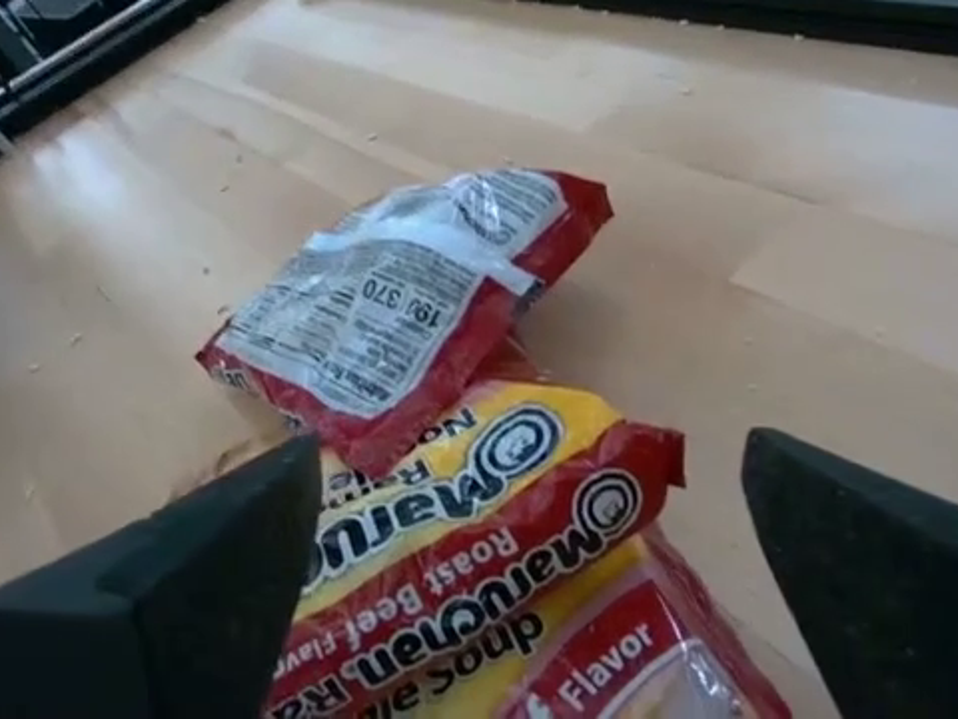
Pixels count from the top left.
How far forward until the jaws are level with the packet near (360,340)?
75 millimeters
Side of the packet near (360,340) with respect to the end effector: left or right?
left
